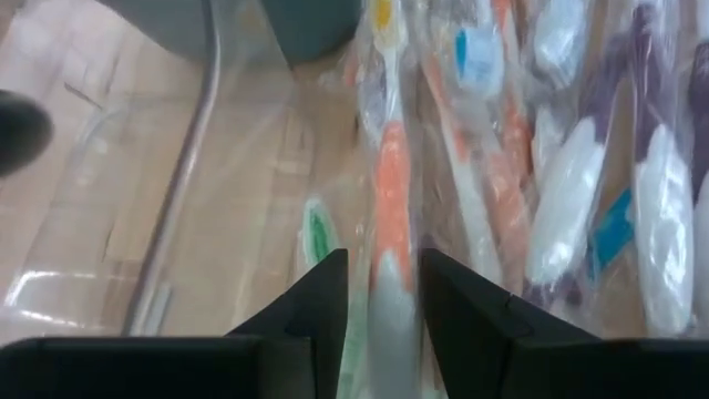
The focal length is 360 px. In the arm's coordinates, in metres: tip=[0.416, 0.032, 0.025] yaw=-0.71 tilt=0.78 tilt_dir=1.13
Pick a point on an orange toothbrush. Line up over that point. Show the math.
Orange toothbrush: pixel (390, 205)
Going straight down, the gripper lands at: (390, 265)
Error right in the picture ≈ 0.003 m
Error up in the picture ≈ 0.015 m
Picture right, in the arm's axes = (cos(yaw), sin(yaw)) = (cos(-0.71), sin(-0.71)) = (0.758, -0.652)
Picture up, in the arm's axes = (-sin(yaw), cos(yaw)) = (0.652, 0.758)
Move = error right * picture right + error up * picture up = 0.003 * (0.758, -0.652) + 0.015 * (0.652, 0.758) = (0.012, 0.009) m
Target = tip + move = (0.416, 0.032) + (0.012, 0.009) = (0.428, 0.041) m
Length of the move = sqrt(0.012^2 + 0.009^2) = 0.015 m
Lined up already (within 0.02 m)? 0.015 < 0.02, so yes
